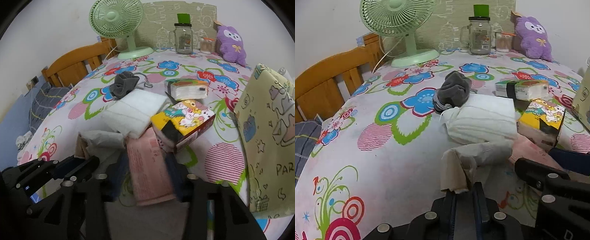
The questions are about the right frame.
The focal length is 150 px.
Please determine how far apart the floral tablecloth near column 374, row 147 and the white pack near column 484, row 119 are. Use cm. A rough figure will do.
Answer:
14 centimeters.
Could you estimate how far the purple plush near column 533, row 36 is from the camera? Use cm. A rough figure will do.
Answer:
44 centimeters.
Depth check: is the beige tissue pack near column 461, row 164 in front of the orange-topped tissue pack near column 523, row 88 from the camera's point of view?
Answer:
Yes.
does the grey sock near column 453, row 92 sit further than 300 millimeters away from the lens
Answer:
No.
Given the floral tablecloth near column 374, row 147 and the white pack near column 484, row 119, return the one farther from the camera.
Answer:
The floral tablecloth.
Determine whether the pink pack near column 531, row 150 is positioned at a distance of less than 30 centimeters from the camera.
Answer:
Yes.
